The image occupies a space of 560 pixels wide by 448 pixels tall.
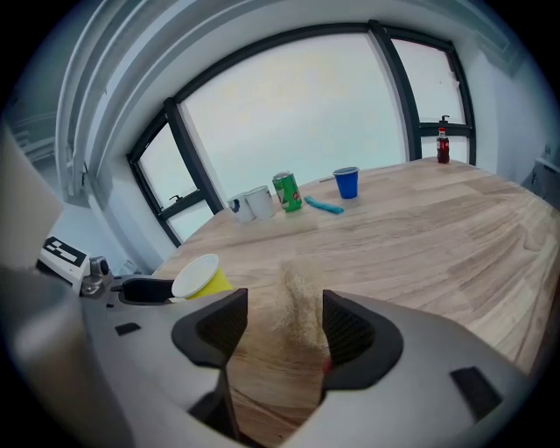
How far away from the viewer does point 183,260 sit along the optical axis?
1.228 ft

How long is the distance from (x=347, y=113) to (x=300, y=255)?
1.007 meters

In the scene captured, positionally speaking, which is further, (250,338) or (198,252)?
(198,252)

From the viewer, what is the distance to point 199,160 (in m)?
0.929

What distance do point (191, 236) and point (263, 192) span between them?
0.444m

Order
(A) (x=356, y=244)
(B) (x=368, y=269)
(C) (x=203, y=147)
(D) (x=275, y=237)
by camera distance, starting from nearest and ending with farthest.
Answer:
(B) (x=368, y=269), (A) (x=356, y=244), (D) (x=275, y=237), (C) (x=203, y=147)

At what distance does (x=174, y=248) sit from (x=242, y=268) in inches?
68.66

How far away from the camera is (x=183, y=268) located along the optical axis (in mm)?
327

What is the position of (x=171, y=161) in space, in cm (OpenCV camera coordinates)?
(-103.0, -60.1, 95.2)

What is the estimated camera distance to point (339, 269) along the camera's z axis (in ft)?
0.574

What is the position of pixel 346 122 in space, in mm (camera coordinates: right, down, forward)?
(444, -693, 704)

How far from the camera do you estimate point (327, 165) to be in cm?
87.1

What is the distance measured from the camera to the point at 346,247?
204 mm

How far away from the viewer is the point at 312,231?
277 millimetres

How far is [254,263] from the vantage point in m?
0.251

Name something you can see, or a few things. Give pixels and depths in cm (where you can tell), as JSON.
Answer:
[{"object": "small red bottle", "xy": [443, 146]}, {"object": "tan scrubbing sponge", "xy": [296, 301], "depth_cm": 15.5}]

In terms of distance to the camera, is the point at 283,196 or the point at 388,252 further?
the point at 283,196

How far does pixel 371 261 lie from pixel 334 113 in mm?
979
